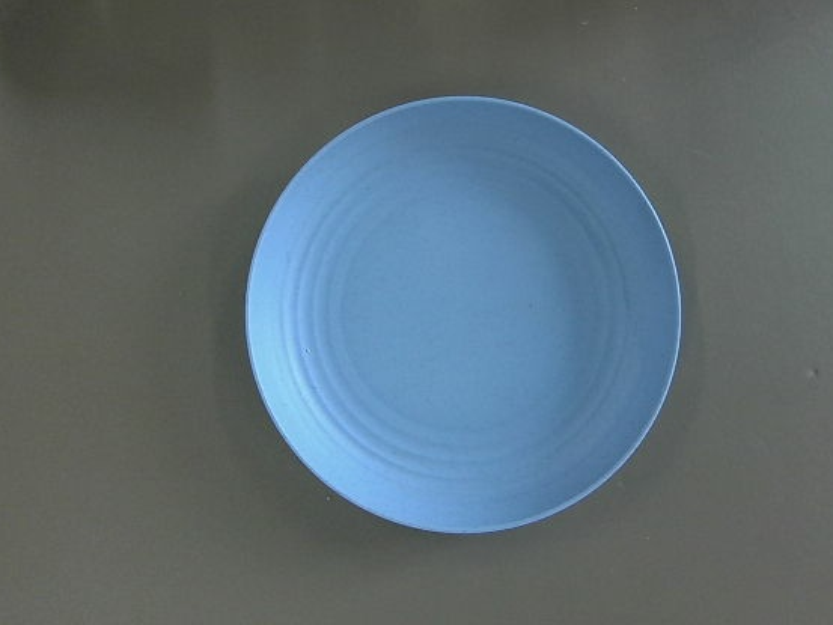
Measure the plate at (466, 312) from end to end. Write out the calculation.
Real span: about 22.8 cm
Endpoints: (463, 97), (463, 532)
Span in pixels = 532 - 97 = 435 px
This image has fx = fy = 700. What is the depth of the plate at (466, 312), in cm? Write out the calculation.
Distance from the camera = focal length * real span / span in pixels = 700 * 22.8 / 435 = 36.7 cm
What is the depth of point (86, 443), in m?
0.376
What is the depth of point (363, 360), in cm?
38.2
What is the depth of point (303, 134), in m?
0.396
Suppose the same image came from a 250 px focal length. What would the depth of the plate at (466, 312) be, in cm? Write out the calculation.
Distance from the camera = focal length * real span / span in pixels = 250 * 22.8 / 435 = 13.1 cm
